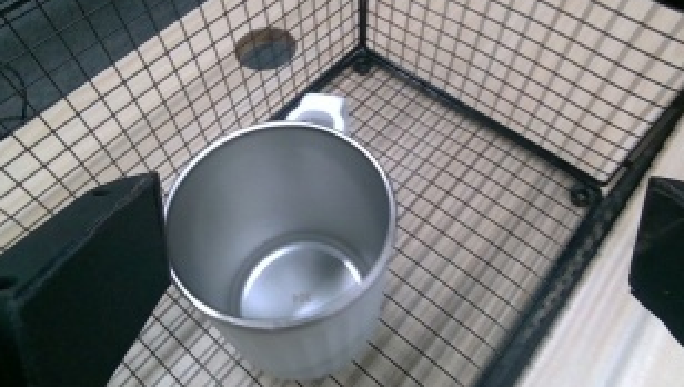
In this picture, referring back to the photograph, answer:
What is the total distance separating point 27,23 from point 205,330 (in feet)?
4.889

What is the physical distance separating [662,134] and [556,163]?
0.084 m

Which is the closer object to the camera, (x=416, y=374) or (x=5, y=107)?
(x=416, y=374)

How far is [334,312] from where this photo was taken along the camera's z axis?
0.156 m

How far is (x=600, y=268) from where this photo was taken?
0.282 metres

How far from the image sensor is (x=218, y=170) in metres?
0.210

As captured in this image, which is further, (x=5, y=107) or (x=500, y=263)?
(x=5, y=107)

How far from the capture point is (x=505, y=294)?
27.2 centimetres

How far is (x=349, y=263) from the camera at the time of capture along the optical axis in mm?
271

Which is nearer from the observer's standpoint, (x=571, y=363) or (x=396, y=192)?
(x=571, y=363)

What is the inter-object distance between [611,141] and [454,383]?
201mm

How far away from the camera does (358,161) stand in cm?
20.3

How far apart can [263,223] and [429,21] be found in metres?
0.240

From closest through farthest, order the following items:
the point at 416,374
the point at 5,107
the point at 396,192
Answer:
1. the point at 416,374
2. the point at 396,192
3. the point at 5,107

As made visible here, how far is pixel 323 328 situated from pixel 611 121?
0.281 meters

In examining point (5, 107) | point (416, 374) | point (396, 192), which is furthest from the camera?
point (5, 107)

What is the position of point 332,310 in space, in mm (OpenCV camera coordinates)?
(-3, 37, 155)

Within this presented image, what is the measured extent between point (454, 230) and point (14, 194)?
0.286 m

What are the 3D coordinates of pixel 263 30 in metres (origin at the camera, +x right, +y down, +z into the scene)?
(-0.065, -0.136, 0.396)

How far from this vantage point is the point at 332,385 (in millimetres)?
252

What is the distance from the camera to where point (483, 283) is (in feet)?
0.907

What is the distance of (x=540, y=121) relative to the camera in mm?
335

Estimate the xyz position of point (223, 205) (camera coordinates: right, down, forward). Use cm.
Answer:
(-5.6, 0.6, 22.9)
